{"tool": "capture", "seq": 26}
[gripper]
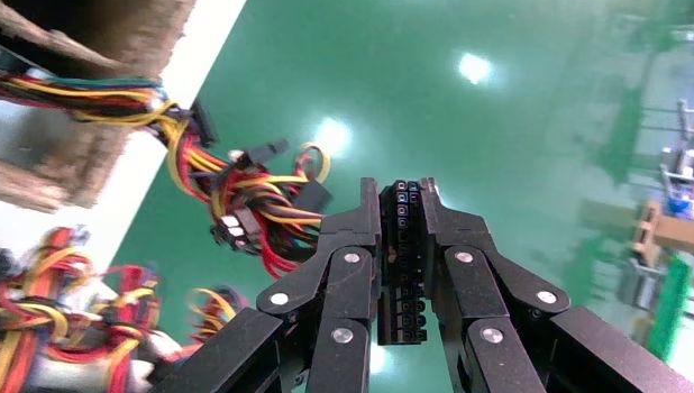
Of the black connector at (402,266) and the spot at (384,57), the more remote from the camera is the spot at (384,57).
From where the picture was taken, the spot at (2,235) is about 44.5 cm away.
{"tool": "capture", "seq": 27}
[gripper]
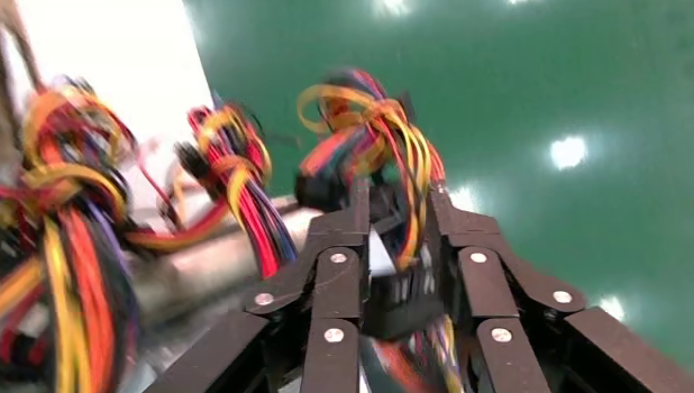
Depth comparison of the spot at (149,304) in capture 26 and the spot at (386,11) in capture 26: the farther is the spot at (386,11) in capture 26.
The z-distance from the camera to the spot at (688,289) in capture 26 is 380.6 cm.
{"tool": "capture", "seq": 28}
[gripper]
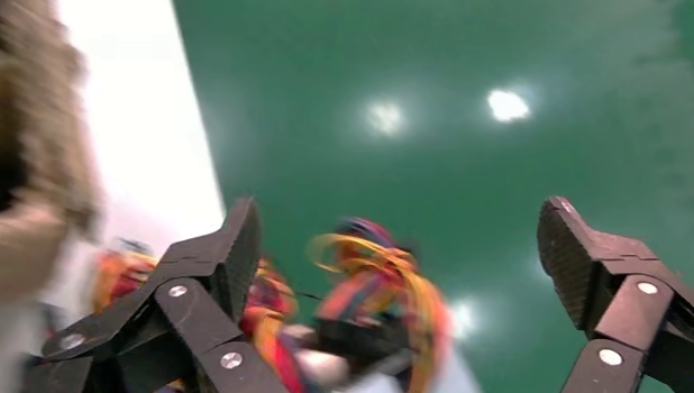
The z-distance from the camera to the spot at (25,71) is 25.0 cm.
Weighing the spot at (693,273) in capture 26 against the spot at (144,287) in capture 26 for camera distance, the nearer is the spot at (144,287) in capture 26.
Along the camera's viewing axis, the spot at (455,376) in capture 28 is 32.1 cm out.
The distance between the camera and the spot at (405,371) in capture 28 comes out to 31.3 cm.
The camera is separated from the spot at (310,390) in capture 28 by 28.2 cm.
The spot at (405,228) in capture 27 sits 28.3 cm from the camera.
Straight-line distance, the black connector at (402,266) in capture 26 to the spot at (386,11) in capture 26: 167.3 cm.
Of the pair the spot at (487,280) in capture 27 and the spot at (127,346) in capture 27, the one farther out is the spot at (127,346) in capture 27.
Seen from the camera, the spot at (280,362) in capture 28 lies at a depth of 26.6 cm.
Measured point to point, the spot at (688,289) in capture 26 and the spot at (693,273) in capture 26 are 23.5 cm apart.
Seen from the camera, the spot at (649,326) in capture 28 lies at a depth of 9.0 cm.
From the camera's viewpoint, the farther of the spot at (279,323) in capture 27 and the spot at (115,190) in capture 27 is the spot at (115,190) in capture 27.
